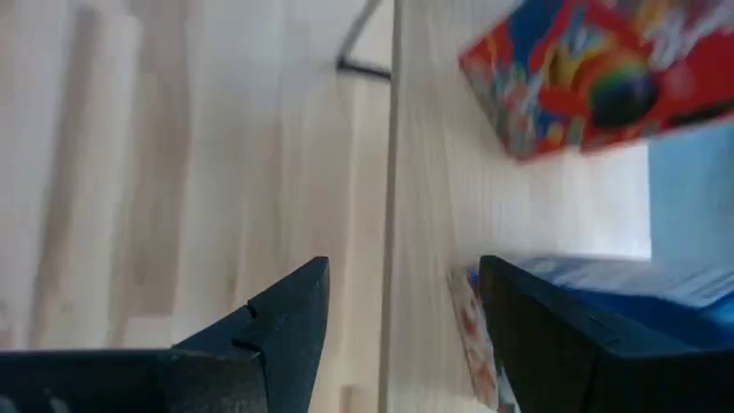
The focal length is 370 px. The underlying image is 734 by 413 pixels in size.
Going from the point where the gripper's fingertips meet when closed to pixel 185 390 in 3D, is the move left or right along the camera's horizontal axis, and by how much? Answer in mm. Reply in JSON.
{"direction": "left", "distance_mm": 31}

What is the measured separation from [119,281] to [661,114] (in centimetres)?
33.9

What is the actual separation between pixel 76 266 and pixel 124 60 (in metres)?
0.159

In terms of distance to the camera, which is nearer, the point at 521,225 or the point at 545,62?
the point at 545,62

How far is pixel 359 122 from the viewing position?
1.147 feet

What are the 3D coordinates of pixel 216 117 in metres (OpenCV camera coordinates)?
(-0.131, -0.073, 0.305)

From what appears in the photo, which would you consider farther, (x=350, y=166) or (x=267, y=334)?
(x=350, y=166)

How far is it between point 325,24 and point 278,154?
133 mm

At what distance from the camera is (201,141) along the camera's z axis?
0.300 m

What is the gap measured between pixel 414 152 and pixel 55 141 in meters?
0.261

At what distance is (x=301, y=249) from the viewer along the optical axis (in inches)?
12.62

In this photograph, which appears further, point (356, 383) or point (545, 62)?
point (356, 383)

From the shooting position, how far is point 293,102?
329mm

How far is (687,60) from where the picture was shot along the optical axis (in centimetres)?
12.9

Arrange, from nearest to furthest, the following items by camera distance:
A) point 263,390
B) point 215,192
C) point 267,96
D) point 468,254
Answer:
point 263,390 → point 468,254 → point 215,192 → point 267,96

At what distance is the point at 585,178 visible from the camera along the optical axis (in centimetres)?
24.2

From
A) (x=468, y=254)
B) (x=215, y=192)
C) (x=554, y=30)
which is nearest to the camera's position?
(x=554, y=30)

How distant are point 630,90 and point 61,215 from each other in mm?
351

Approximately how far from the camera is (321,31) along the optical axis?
34.4cm

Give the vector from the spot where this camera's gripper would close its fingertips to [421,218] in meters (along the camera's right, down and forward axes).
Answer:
(0.015, -0.012, 0.089)

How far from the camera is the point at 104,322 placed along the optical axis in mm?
266

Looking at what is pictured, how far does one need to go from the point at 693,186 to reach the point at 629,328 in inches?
87.02

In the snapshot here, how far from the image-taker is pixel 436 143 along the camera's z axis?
8.08 inches

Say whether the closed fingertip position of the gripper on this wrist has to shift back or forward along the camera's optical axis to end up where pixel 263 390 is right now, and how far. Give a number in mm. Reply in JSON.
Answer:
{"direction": "back", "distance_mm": 49}

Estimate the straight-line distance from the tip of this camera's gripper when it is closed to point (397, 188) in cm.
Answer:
9.1

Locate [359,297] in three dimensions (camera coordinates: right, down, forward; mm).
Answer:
(-13, 82, 335)

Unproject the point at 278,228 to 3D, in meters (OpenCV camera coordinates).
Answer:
(-0.082, 0.019, 0.315)
